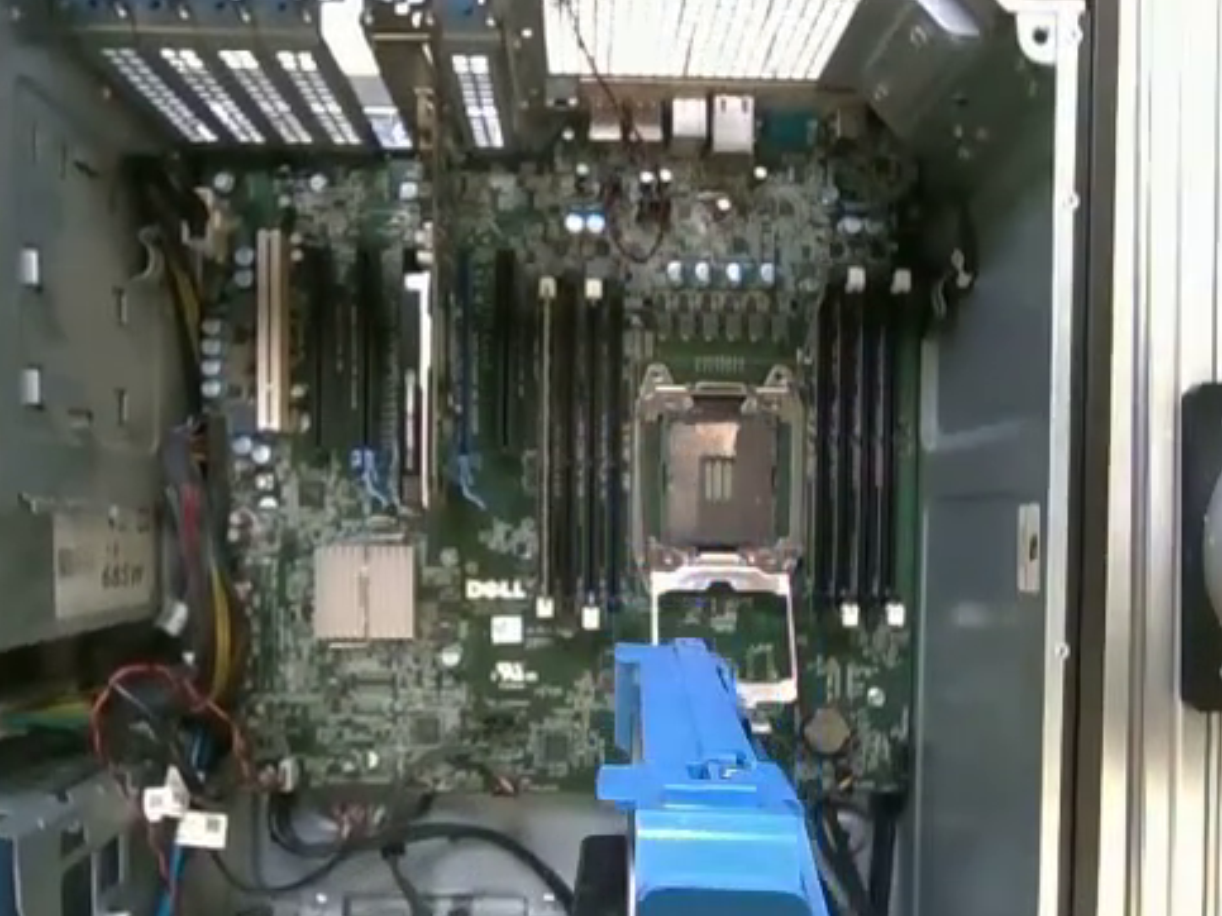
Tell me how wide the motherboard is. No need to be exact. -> about 309 mm
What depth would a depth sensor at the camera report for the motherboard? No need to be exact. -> about 451 mm
